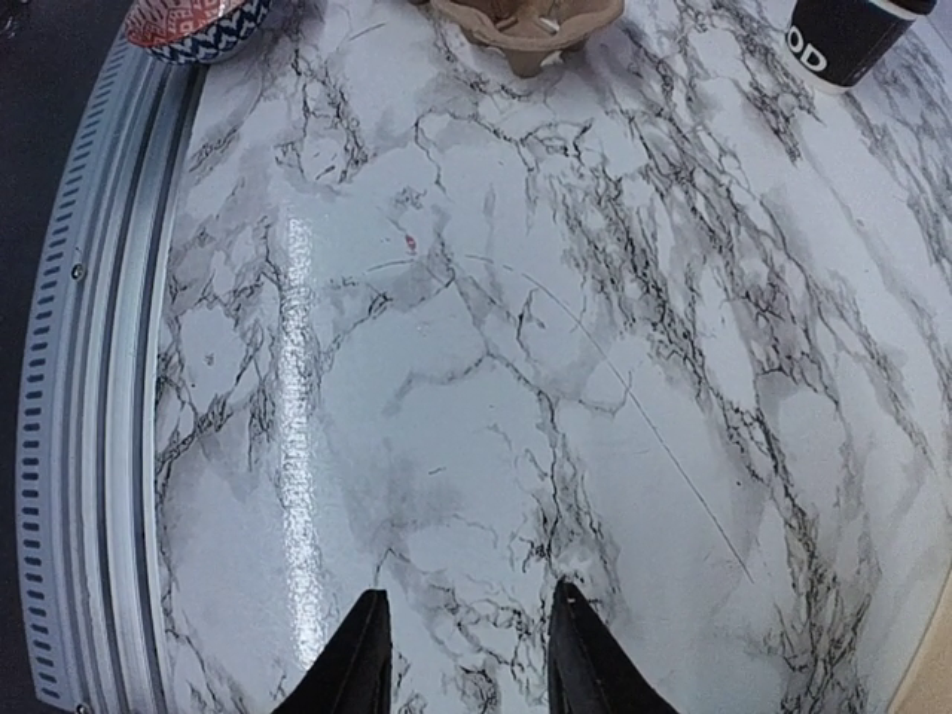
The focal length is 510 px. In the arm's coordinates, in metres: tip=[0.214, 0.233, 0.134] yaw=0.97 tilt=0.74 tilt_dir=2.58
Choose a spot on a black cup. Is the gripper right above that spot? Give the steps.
Black cup: pixel (838, 37)
Spot straight below the gripper: (478, 552)
Offset right in the picture: about 0.241 m
Offset up in the picture: about 0.278 m
Picture right, in the arm's axes = (cos(yaw), sin(yaw)) = (cos(0.97), sin(0.97)) = (0.565, 0.825)
Picture up, in the arm's axes = (-sin(yaw), cos(yaw)) = (-0.825, 0.565)
Move = offset right * picture right + offset up * picture up = 0.241 * (0.565, 0.825) + 0.278 * (-0.825, 0.565) = (-0.093, 0.356) m
New position = tip + move = (0.214, 0.233) + (-0.093, 0.356) = (0.121, 0.589) m
Length of the move = sqrt((-0.093)^2 + 0.356^2) = 0.368 m
Lined up (within 0.02 m)? 0.368 >= 0.02, so no
